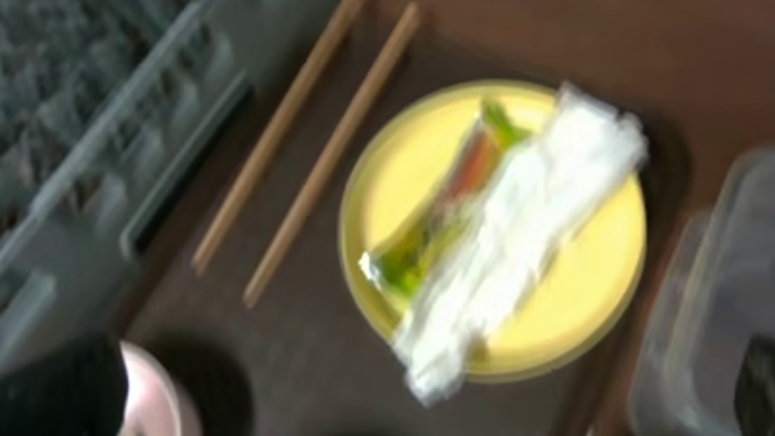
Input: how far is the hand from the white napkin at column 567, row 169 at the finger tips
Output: 0.290 metres.
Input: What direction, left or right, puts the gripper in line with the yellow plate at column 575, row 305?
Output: Right.
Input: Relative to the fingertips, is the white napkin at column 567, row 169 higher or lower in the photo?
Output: Higher.
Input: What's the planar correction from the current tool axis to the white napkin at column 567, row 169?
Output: Right by 0.084 metres, then down by 0.087 metres.
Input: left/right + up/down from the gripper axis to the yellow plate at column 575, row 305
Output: Right by 0.086 metres, then down by 0.154 metres.
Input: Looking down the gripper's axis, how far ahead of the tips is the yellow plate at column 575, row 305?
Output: 0.221 metres.
